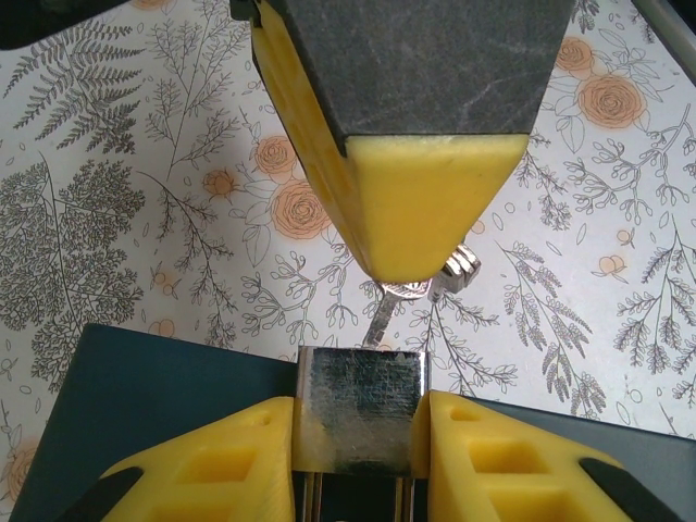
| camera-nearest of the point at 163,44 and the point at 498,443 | The point at 498,443 |
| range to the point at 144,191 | 265 millimeters |
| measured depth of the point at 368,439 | 86 millimeters |
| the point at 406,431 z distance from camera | 85 millimeters |
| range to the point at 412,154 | 73 millimeters |
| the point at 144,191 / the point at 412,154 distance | 240 millimeters |
